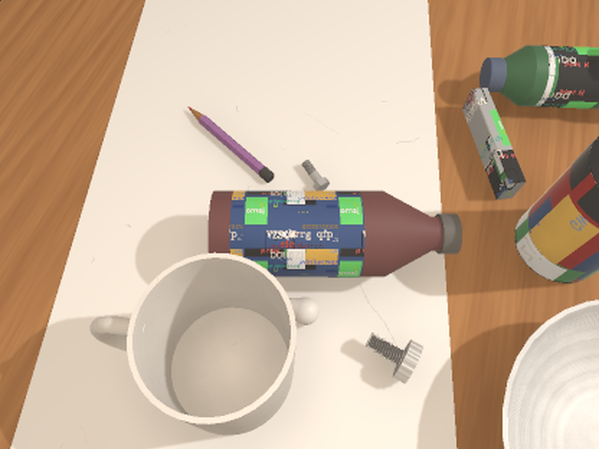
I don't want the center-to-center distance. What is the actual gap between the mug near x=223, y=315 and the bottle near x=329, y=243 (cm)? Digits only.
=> 1.3
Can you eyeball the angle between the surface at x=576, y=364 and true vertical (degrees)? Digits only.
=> 60
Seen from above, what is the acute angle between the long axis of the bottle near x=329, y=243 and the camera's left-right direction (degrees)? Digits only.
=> 1
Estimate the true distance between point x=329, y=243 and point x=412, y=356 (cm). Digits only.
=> 9.3
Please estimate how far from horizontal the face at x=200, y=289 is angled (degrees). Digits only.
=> 90
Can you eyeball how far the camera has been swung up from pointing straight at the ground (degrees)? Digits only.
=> 25
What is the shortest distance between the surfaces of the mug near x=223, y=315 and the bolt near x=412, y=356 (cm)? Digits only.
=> 5.1
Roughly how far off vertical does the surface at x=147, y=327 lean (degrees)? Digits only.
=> 0
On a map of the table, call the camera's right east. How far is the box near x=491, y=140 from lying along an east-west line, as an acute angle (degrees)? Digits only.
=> 81
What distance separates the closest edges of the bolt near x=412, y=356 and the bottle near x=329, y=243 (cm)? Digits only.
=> 3.9
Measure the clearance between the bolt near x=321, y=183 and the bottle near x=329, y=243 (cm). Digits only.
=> 2.4
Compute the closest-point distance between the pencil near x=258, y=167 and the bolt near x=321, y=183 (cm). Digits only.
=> 2.5
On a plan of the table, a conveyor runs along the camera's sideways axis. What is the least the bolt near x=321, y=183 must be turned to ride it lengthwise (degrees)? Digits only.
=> 58
